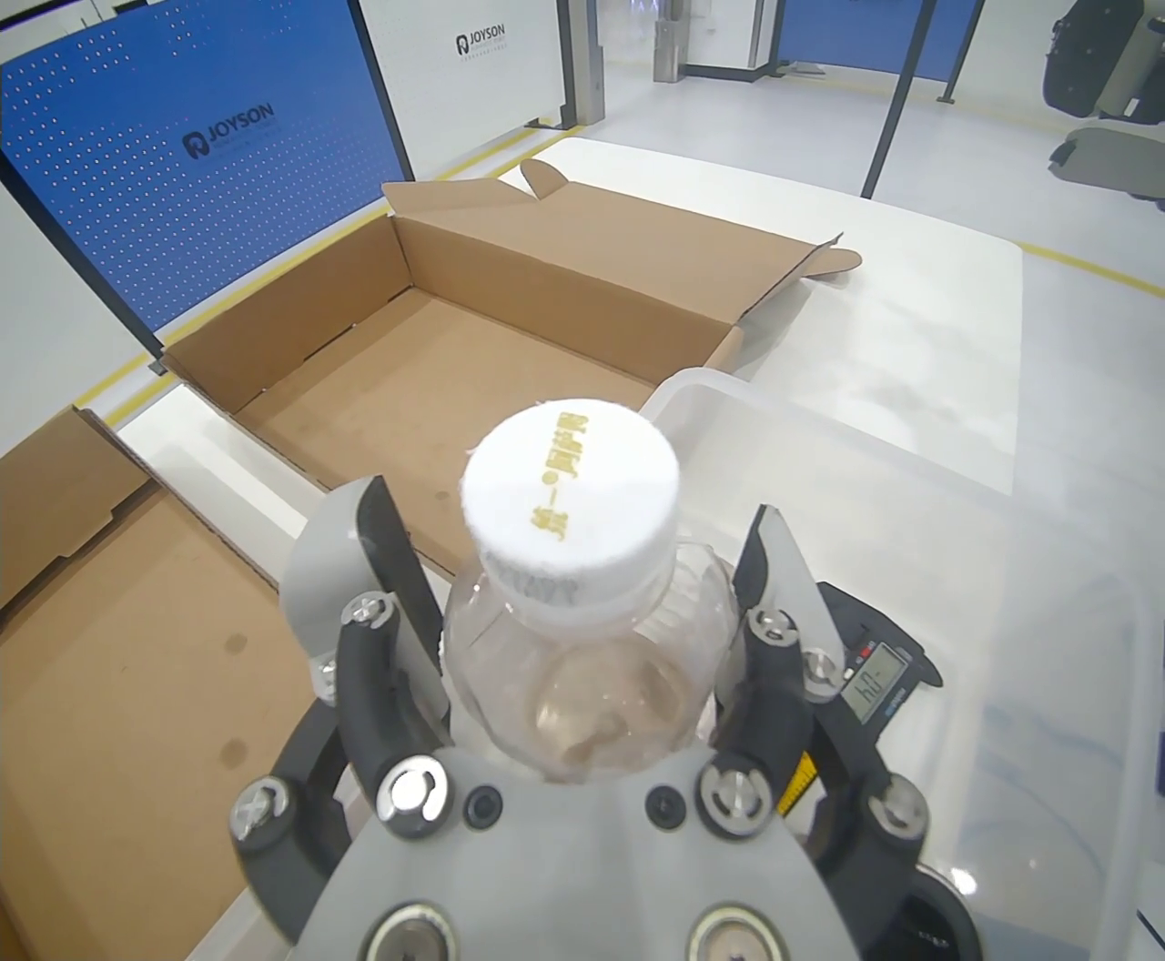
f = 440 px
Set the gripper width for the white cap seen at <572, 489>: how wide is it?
About 3.6 cm.

